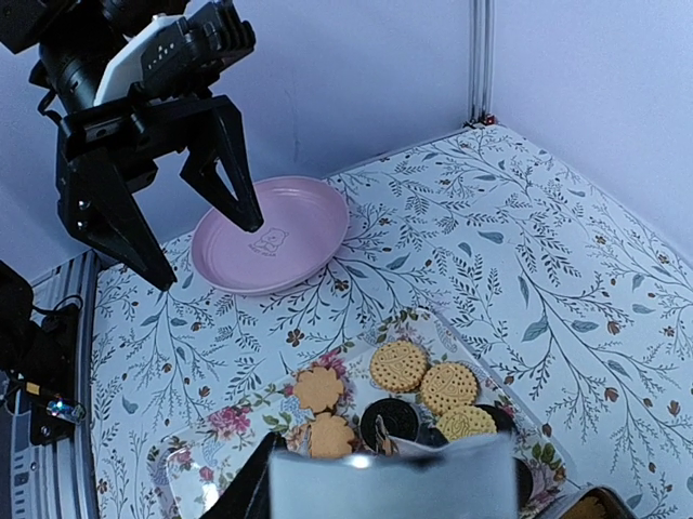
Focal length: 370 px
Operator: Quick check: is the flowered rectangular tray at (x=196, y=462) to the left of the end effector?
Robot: yes
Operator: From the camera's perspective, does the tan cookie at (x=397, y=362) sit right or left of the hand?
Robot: right
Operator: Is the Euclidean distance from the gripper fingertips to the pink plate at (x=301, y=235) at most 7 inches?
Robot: no
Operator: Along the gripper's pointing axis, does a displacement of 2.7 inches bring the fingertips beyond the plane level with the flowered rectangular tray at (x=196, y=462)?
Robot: no
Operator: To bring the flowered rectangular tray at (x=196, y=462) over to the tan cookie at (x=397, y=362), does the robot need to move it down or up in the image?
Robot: up
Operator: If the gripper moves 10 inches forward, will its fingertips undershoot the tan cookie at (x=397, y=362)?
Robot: no
